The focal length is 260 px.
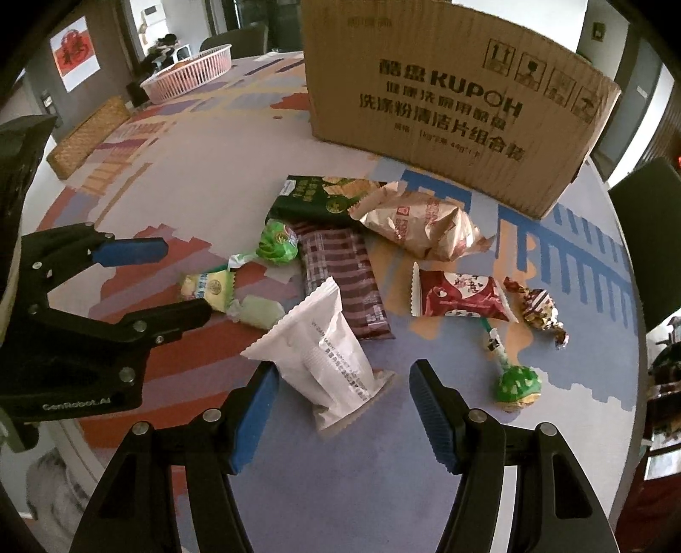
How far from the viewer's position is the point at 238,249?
0.573 ft

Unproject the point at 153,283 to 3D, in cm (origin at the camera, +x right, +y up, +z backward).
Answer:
(-14.8, 0.8, -16.5)

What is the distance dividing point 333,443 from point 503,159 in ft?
0.731

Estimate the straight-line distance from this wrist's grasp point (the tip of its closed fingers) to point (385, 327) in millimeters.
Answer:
29

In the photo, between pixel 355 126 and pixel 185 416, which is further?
pixel 355 126

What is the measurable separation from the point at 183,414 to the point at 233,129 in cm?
31.2

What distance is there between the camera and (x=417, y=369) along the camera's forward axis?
0.104 meters

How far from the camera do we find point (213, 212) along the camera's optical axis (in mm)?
193

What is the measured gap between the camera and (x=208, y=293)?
0.484ft

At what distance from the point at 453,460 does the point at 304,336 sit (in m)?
0.073

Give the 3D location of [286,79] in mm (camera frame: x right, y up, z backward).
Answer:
(-103, 381, -346)

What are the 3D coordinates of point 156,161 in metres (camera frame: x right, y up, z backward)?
(-0.248, 0.173, -0.248)

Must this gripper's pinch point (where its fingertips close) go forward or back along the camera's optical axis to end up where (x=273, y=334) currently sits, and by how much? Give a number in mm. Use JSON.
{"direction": "back", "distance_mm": 25}

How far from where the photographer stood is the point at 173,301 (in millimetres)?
158

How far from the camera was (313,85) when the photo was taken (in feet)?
0.560

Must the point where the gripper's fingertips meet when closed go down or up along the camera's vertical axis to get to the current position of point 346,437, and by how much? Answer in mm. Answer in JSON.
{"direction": "down", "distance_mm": 38}

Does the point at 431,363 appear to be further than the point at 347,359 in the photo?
Yes

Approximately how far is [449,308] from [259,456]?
13.2 cm

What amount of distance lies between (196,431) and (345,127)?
0.789 ft

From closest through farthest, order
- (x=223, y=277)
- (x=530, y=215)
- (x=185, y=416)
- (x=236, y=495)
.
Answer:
(x=236, y=495), (x=185, y=416), (x=223, y=277), (x=530, y=215)

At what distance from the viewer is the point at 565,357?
0.430ft

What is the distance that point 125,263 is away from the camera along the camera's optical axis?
0.433ft

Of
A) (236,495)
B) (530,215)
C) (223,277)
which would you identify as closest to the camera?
(236,495)

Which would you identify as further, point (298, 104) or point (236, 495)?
point (298, 104)

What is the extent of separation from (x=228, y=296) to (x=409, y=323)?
112 mm

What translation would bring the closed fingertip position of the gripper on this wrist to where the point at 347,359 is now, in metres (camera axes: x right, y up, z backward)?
(0.000, 0.008, 0.020)

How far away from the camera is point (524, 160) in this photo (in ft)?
0.471
